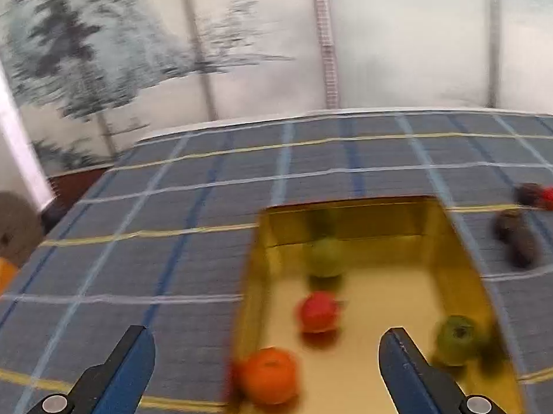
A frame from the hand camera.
(1) Starting at the orange at (268, 373) and applying the offset to the green fruit at (460, 338) twice, on which side of the green fruit at (460, 338) do you land, right or left?
[A] right [B] left
Solution: A
(2) After a horizontal flip of the picture, would the green fruit at (460, 338) sit further to the left or right than the orange at (268, 373)?
[A] left [B] right
Solution: A
